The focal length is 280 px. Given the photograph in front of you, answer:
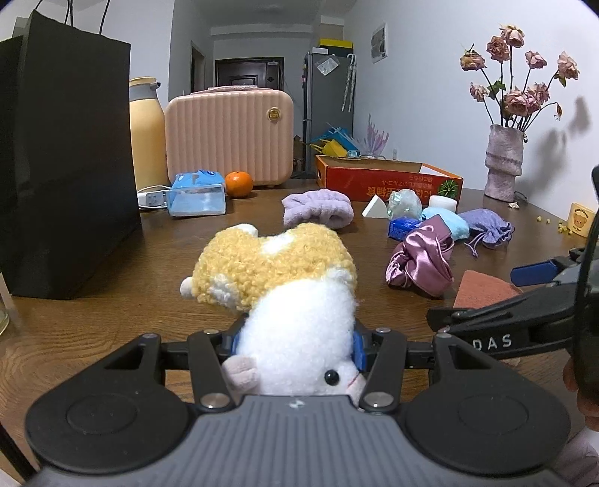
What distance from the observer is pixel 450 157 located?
4.256ft

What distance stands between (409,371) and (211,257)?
15.2 centimetres

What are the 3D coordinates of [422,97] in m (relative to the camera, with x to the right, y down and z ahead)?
(0.797, -0.973, 1.470)

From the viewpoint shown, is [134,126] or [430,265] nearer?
[430,265]

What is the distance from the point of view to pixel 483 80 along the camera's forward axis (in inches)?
35.34

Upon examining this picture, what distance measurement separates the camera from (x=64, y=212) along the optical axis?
22.5cm

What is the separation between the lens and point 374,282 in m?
0.28

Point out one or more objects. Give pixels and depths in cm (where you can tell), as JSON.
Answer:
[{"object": "sponge", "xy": [483, 288], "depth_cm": 21.1}, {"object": "black paper bag", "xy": [64, 157]}]

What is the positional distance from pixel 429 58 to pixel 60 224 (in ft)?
6.20

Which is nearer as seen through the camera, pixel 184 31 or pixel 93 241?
pixel 93 241

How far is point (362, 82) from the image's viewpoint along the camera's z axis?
8.198 ft

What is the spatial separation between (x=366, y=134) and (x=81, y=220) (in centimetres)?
271.7

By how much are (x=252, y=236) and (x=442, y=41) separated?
1.74m

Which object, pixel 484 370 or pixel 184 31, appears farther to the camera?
pixel 184 31

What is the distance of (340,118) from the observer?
293.9cm

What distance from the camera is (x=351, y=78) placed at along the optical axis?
8.880ft

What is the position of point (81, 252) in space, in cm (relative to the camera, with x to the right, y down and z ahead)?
(-25.7, 0.2, 26.0)

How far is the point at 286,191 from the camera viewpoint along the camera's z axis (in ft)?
2.05
